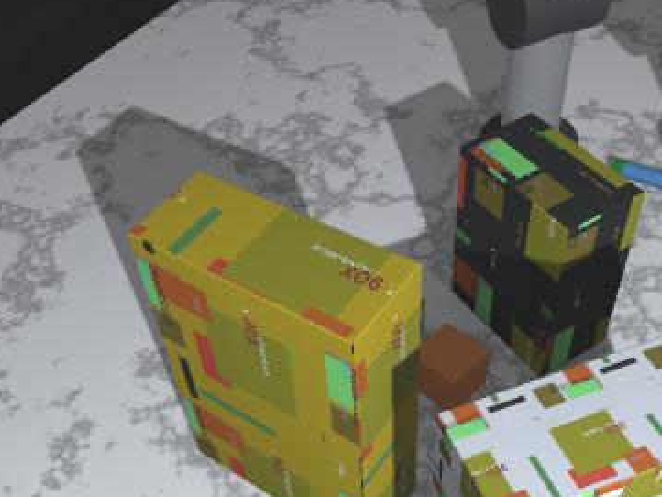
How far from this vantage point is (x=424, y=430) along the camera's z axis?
61.0cm

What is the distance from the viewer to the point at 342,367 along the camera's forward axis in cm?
40.8

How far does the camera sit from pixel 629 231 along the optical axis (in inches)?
22.57

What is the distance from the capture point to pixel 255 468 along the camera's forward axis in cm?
56.0

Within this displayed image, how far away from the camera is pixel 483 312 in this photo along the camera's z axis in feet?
2.201

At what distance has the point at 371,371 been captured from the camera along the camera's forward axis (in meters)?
0.420

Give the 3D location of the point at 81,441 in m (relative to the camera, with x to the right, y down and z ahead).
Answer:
(-0.187, 0.144, 0.618)

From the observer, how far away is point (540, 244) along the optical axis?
22.24 inches

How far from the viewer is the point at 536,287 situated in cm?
58.9

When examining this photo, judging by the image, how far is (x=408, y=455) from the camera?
0.529m
